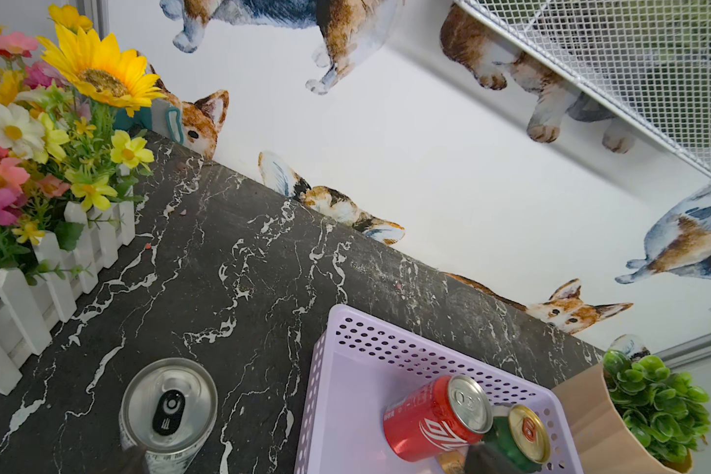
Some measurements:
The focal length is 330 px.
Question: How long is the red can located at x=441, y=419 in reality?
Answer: 0.122 m

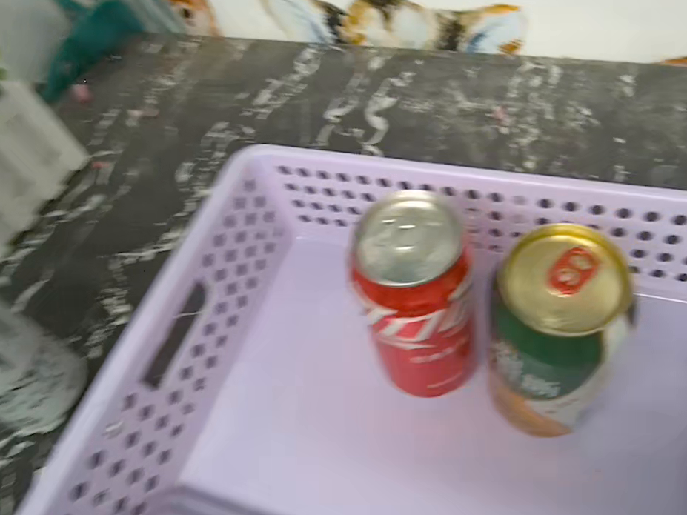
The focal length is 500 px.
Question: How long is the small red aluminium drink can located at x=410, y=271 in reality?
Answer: 0.116 m

